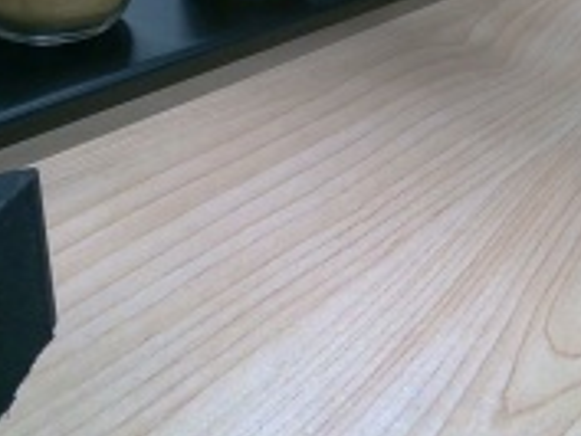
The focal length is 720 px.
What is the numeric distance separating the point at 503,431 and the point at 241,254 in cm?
9.1

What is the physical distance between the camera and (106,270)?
8.44 inches

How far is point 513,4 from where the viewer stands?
400 mm

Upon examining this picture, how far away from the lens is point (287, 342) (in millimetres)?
200

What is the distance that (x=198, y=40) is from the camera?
0.309m

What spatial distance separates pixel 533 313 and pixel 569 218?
53 mm

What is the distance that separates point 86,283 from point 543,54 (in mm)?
257

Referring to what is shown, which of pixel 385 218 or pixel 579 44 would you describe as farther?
pixel 579 44

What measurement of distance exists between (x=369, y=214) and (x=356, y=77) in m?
0.096

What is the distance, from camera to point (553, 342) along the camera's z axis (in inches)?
8.21

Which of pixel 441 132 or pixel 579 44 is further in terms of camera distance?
pixel 579 44

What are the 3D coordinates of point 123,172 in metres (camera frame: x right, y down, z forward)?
(-0.059, -0.016, 0.251)

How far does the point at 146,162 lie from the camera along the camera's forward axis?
10.05 inches

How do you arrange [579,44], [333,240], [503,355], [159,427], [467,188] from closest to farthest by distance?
[159,427] < [503,355] < [333,240] < [467,188] < [579,44]

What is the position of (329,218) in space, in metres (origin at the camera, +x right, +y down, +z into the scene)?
(0.013, 0.000, 0.241)

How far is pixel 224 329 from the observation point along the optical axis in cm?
20.2

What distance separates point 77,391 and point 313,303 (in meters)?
0.069

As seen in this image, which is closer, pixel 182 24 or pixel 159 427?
pixel 159 427

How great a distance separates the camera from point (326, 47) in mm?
336

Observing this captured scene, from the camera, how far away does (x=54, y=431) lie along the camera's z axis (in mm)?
174

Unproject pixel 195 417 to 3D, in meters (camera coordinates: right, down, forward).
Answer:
(-0.023, 0.048, 0.180)

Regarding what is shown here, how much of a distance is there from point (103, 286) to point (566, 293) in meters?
0.141

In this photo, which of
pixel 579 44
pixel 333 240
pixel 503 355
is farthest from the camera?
pixel 579 44
